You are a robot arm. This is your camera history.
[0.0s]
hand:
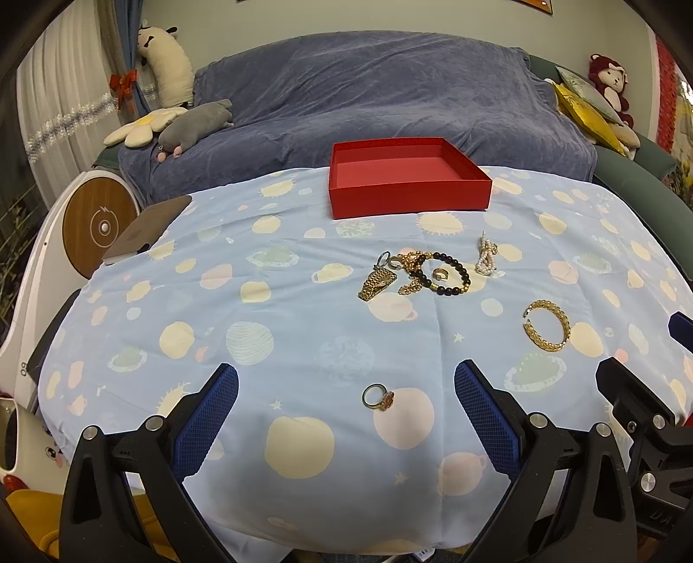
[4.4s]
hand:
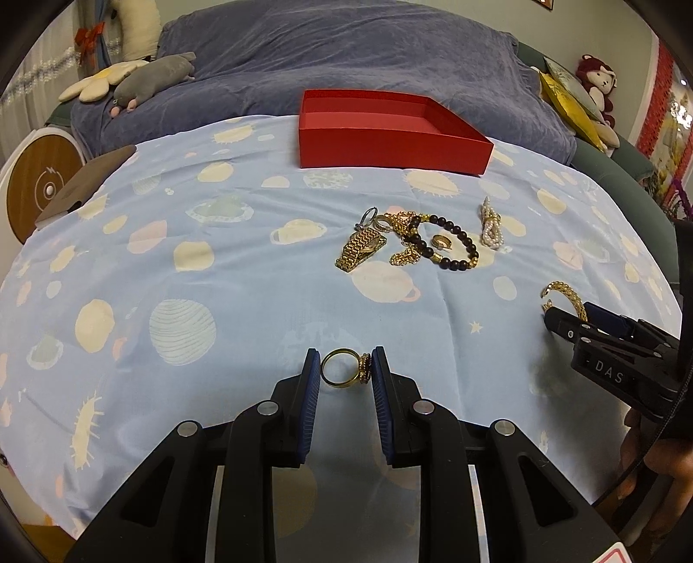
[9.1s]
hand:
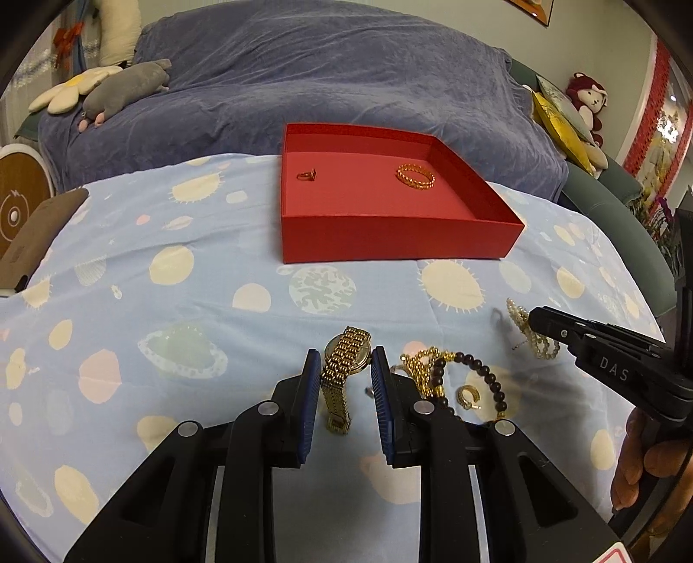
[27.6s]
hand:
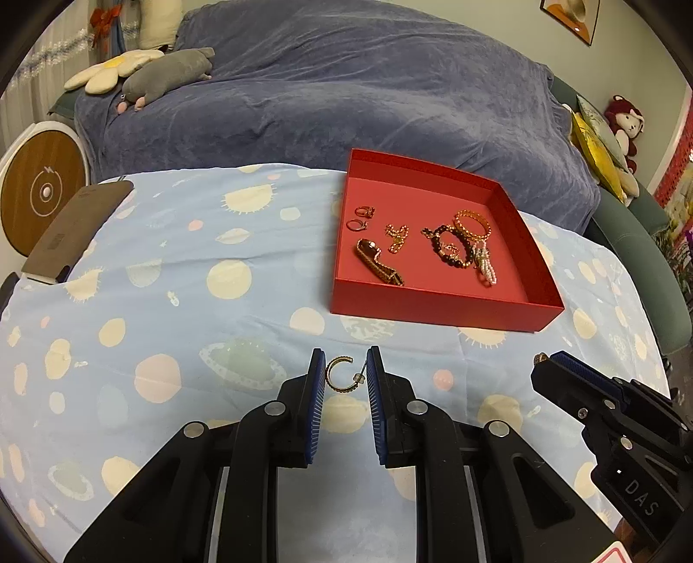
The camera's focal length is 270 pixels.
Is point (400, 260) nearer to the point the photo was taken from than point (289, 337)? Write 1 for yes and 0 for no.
0
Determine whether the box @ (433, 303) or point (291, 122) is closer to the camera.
the box @ (433, 303)
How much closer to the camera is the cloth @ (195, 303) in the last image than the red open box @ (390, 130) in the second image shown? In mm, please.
36 millimetres
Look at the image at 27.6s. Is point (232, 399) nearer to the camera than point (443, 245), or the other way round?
point (232, 399)
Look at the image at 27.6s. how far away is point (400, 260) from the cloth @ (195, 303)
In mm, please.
214 millimetres
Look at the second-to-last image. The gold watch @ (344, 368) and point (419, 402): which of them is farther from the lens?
the gold watch @ (344, 368)
